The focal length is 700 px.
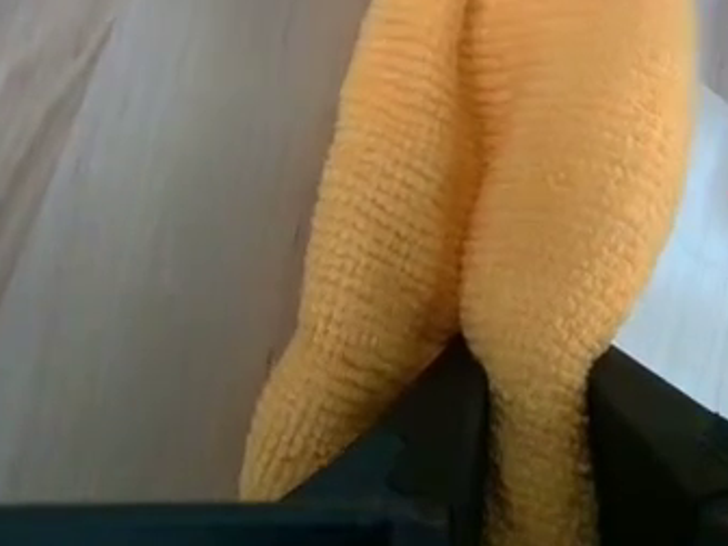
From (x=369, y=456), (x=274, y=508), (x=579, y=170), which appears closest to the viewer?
(x=274, y=508)

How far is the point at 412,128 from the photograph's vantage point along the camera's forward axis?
97mm

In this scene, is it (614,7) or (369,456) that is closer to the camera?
(369,456)

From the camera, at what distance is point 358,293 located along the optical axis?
0.308ft

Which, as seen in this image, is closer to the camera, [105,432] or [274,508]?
[274,508]

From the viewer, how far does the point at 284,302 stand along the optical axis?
10.8 cm

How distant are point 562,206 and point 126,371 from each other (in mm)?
61

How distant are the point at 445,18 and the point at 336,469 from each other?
66mm

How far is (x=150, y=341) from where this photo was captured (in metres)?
0.098

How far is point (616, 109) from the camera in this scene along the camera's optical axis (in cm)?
8.9

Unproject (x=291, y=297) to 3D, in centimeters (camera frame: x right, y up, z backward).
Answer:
(-1.1, -0.4, -10.8)

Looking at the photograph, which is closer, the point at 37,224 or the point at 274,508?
the point at 274,508

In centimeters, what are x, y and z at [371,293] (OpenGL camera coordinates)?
(0.1, -0.3, -9.4)

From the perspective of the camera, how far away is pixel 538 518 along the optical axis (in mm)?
84

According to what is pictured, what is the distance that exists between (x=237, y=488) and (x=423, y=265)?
43 mm

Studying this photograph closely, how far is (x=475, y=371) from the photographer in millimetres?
88

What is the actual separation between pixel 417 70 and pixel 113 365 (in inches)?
2.23

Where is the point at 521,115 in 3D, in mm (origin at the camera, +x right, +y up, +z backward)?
(22, 22, -96)

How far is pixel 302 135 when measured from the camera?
108 millimetres

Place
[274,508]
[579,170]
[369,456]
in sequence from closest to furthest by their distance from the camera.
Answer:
1. [274,508]
2. [369,456]
3. [579,170]

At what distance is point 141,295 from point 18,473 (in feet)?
0.083

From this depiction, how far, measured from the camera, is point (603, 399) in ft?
0.258

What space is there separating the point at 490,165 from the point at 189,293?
0.046 m
